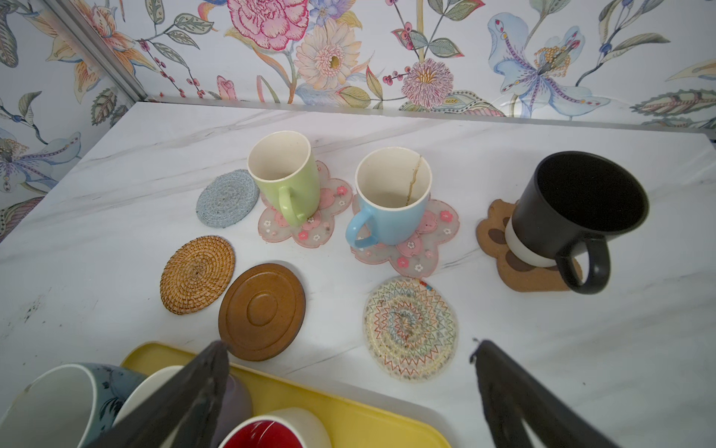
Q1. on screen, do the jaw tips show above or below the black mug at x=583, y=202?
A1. Below.

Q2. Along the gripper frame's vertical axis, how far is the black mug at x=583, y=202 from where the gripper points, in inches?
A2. 1.1 inches down.

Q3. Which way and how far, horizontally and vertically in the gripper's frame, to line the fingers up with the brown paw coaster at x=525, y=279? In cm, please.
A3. 21.4 centimetres right, then 11.3 centimetres down.

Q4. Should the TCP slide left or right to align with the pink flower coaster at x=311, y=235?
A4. Left.

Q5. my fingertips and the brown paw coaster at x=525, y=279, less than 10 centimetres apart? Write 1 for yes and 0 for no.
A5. 0

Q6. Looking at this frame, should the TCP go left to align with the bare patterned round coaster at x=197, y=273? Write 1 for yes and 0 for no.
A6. 1

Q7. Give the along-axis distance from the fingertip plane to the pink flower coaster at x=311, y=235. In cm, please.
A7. 25.2 centimetres.

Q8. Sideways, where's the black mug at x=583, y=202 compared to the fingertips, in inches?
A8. 10.2 inches right.

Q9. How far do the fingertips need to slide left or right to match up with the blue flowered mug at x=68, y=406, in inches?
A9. 10.2 inches left.

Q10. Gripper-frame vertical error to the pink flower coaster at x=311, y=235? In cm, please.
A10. 10.8 centimetres down.

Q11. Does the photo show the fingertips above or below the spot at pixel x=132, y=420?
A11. Above.

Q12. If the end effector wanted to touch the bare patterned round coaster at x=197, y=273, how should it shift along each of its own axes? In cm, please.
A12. 21.1 centimetres left, then 14.7 centimetres down, then 22.3 centimetres forward.

